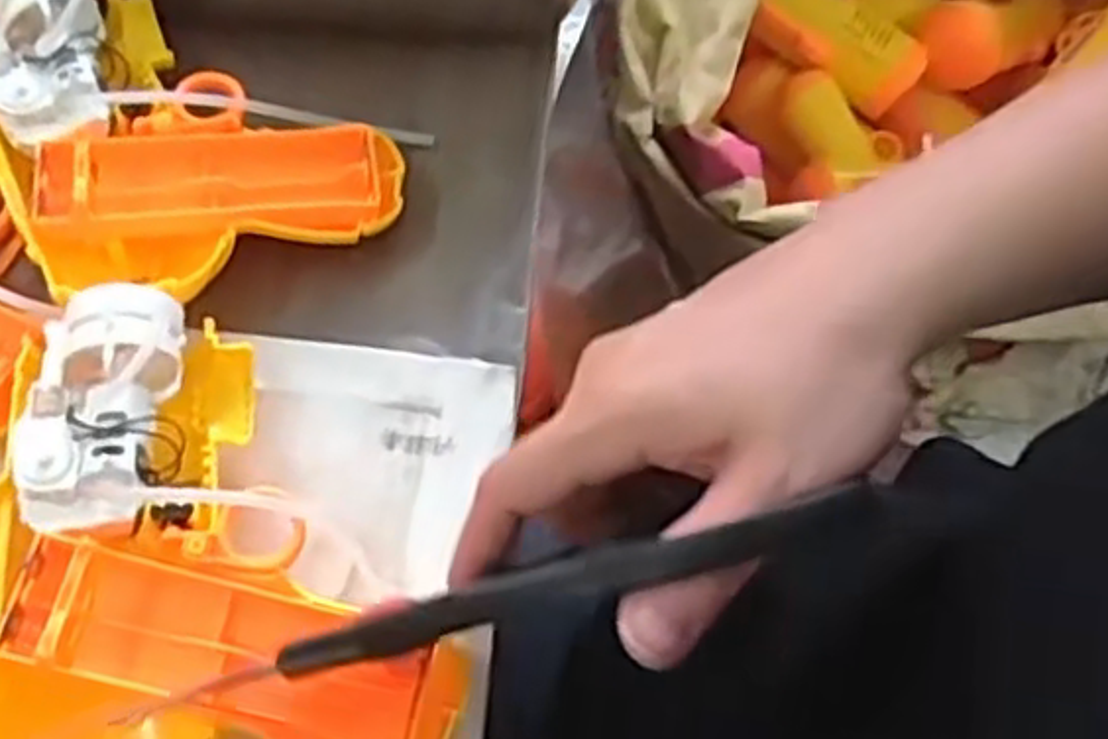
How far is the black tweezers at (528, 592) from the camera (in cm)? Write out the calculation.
Edge pixels: (123, 714), (817, 524)
True size across the view: about 16.8 cm
Apparent size = sqrt((817 - 123)^2 + (714 - 524)^2) = 720 px
Focal length: about 1190 px
Depth = focal length * true size / apparent size = 1190 * 16.8 / 720 = 27.8 cm
